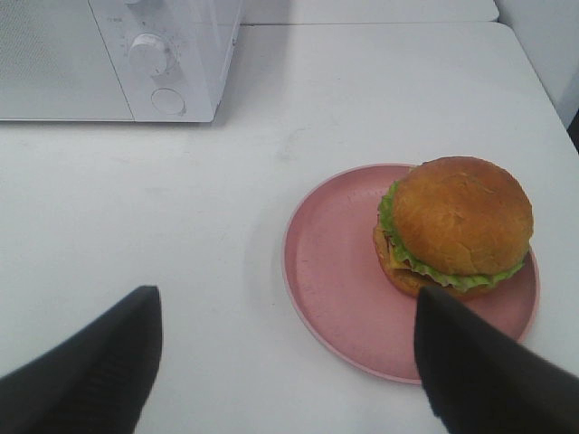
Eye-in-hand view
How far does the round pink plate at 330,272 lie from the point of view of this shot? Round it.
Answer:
16in
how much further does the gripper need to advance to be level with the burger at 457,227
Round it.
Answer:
8in
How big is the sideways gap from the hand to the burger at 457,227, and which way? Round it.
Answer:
5in right
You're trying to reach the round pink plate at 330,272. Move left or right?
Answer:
Right
